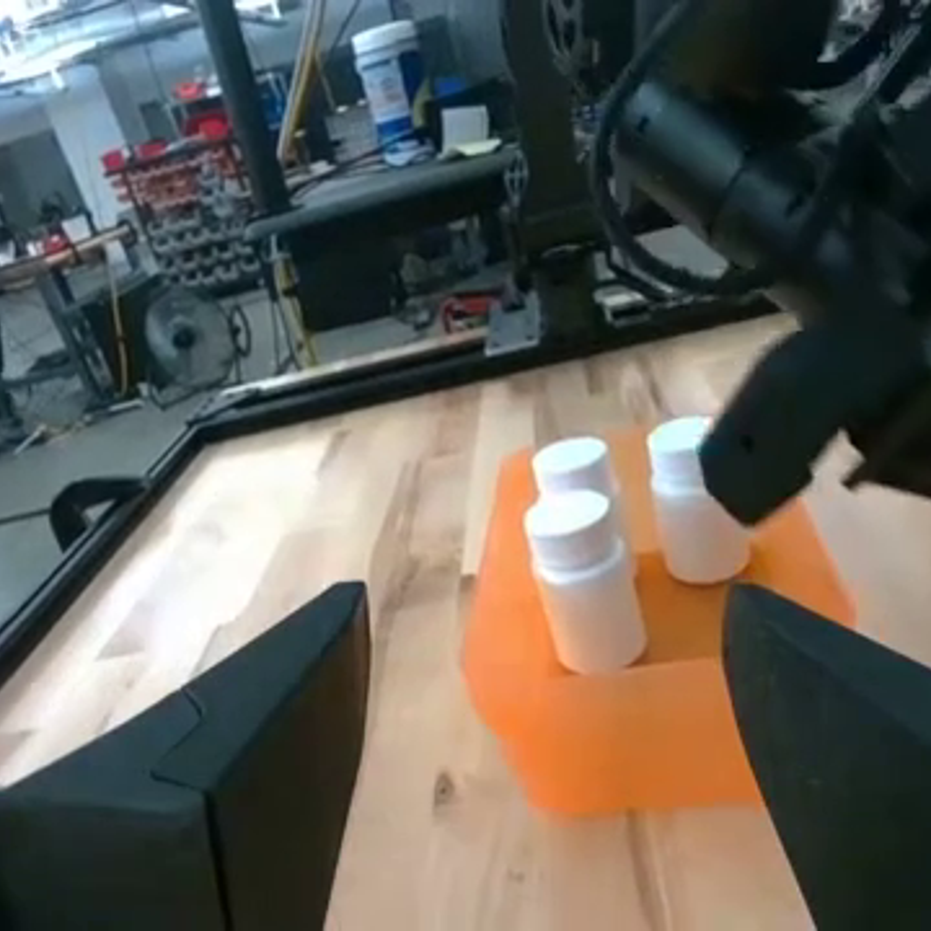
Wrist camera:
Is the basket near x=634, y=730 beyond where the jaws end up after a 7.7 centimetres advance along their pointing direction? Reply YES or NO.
YES
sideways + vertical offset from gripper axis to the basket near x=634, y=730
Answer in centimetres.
Right 4.3 centimetres, down 11.7 centimetres
